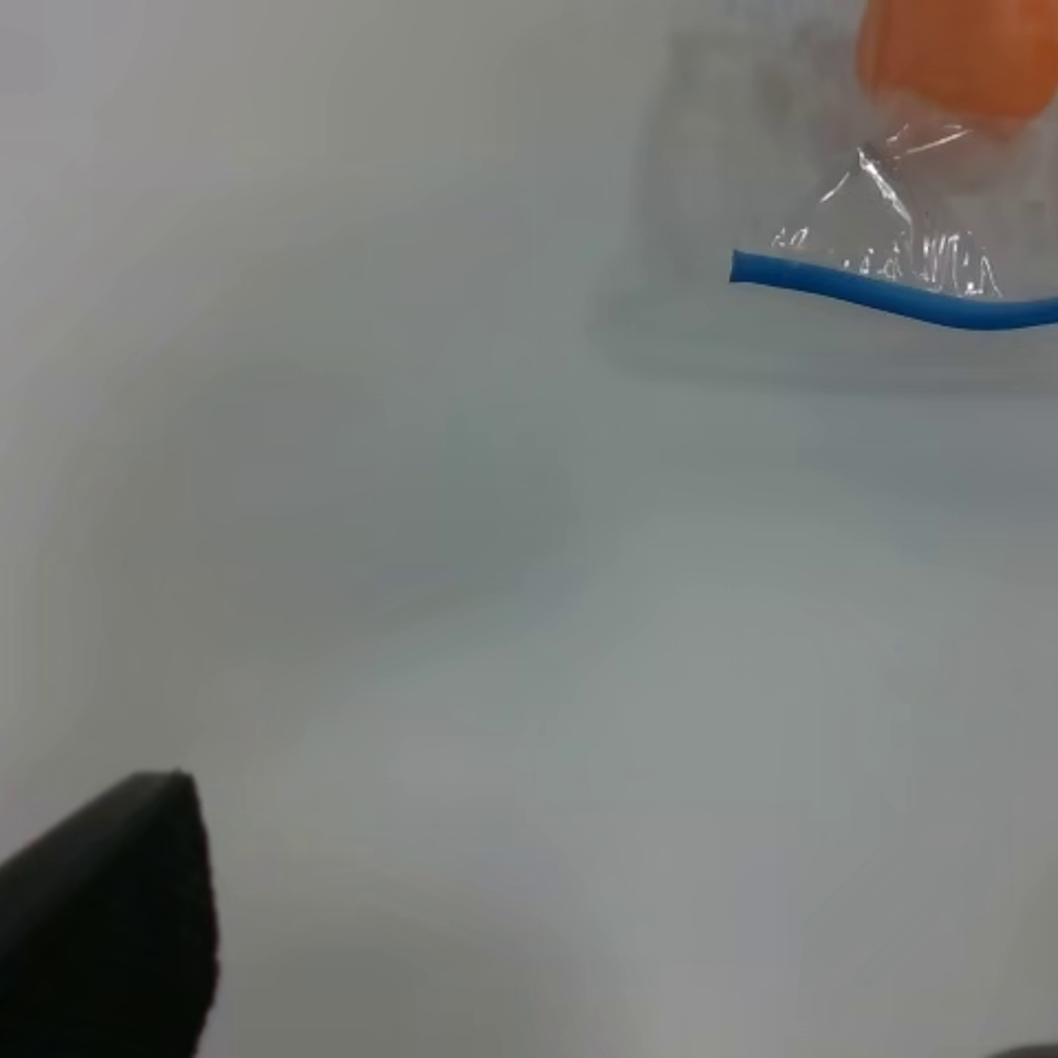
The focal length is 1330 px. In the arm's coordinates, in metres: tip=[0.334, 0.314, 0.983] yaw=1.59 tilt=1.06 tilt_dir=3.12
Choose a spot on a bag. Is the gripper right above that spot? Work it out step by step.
Bag: at (957, 164)
Where the gripper would land: below the picture
Gap right in the picture ≈ 0.127 m
Gap up in the picture ≈ 0.380 m
Picture right, in the arm's axes = (cos(yaw), sin(yaw)) = (cos(1.59), sin(1.59)) = (-0.019, 1.000)
Picture up, in the arm's axes = (-sin(yaw), cos(yaw)) = (-1.000, -0.019)
Move = gap right × picture right + gap up × picture up = 0.127 × (-0.019, 1.000) + 0.380 × (-1.000, -0.019) = (-0.382, 0.120) m
New position = tip + move = (0.334, 0.314) + (-0.382, 0.120) = (-0.048, 0.434) m
Length of the move = √((-0.382)² + 0.120²) = 0.400 m
Lined up (within 0.02 m)? 0.400 ≥ 0.02, so no
